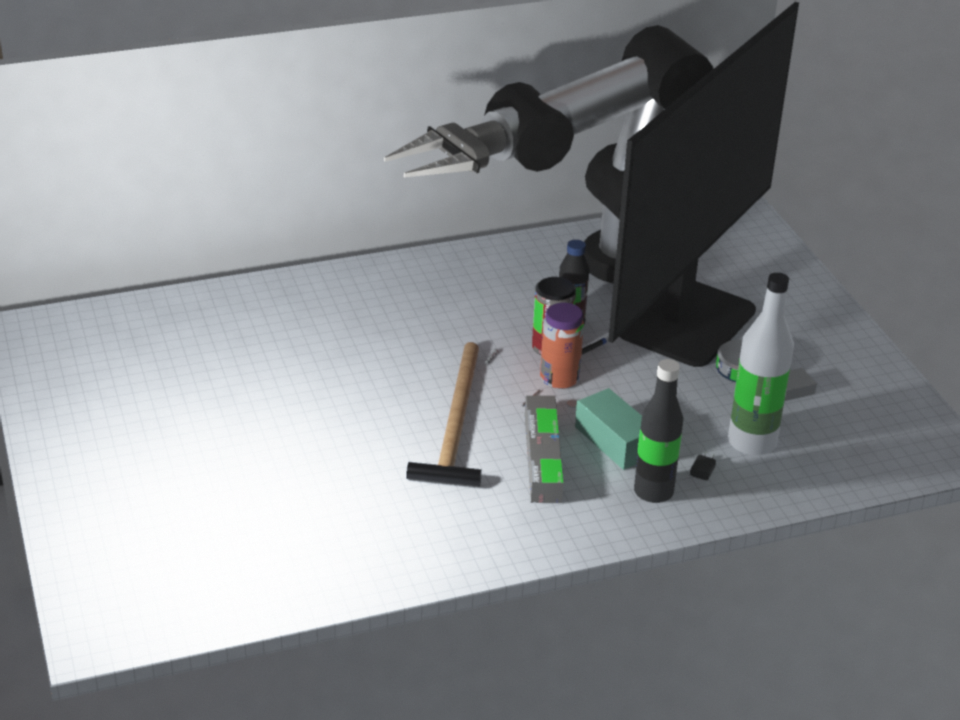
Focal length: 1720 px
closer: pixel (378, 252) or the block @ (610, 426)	block @ (610, 426)
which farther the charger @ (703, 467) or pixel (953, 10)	pixel (953, 10)
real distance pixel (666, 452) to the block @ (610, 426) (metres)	0.14
